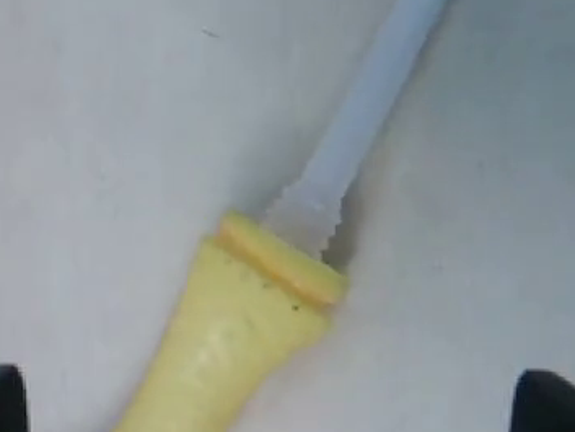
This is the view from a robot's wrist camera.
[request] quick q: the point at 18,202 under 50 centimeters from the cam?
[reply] yes
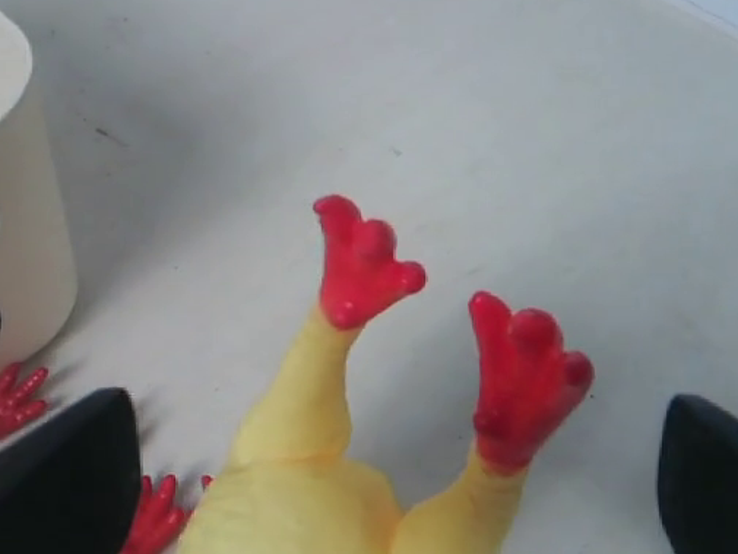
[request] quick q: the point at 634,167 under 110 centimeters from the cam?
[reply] yes
